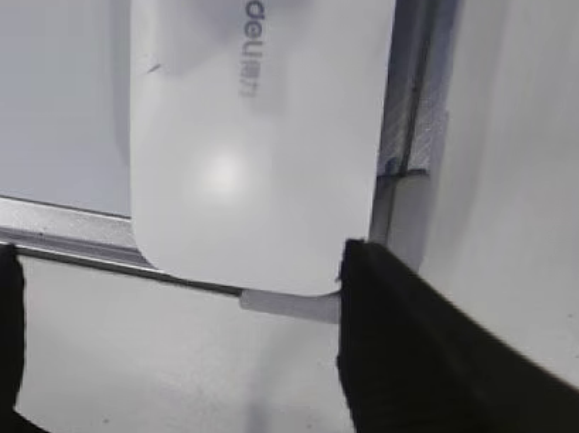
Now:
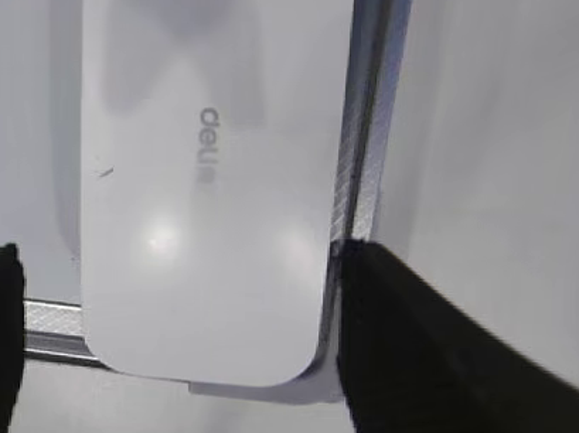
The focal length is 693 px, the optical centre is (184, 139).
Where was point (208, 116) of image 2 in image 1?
[254, 8]
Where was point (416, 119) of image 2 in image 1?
[487, 34]
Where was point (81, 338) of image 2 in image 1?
[137, 250]
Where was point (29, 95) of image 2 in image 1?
[90, 10]
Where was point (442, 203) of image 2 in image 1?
[514, 126]
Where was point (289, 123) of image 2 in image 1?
[337, 15]
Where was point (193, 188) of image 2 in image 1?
[238, 85]
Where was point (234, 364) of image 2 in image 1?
[280, 272]
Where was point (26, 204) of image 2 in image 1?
[87, 119]
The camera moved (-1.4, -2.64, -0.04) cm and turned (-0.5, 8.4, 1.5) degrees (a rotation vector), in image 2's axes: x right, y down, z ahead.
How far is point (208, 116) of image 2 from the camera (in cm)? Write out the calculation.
Same point in image 1: (254, 8)
Lens distortion: small
Corrected for the turn = (254, 8) rotated by (0.5, -8.4, -1.5) degrees = (149, 2)
Shift in y = 2 - 116 = -114 px
Pixels from centre = 2 - 139 = -137 px
Depth = (focal length × move down - pixels from centre × move ahead) / shift = (693 × (-2.64) - (-137) × (-0.04)) / (-114) = (-1829.52 - 5.48) / (-114) = -1835 / (-114) = 16.1 cm
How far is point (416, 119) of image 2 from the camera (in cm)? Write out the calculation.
Same point in image 1: (487, 34)
Lens distortion: small
Corrected for the turn = (487, 34) rotated by (0.5, -8.4, -1.5) degrees = (370, 27)
Shift in y = 27 - 119 = -92 px
Pixels from centre = 27 - 139 = -112 px
Depth = (focal length × move down - pixels from centre × move ahead) / shift = (693 × (-2.64) - (-112) × (-0.04)) / (-92) = (-1829.52 - 4.48) / (-92) = -1834 / (-92) = 19.9 cm
